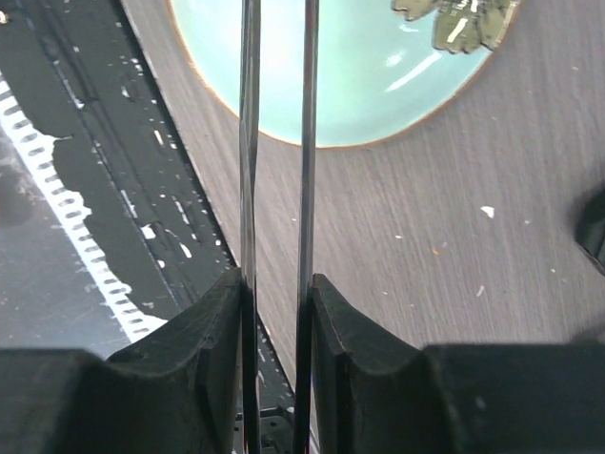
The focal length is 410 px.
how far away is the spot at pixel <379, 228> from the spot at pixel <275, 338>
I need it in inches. 5.4 inches
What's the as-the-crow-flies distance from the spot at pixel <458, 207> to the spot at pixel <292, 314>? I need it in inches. 6.1 inches
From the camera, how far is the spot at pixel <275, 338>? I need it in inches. 14.1 inches
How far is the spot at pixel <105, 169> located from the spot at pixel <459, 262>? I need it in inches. 10.9 inches
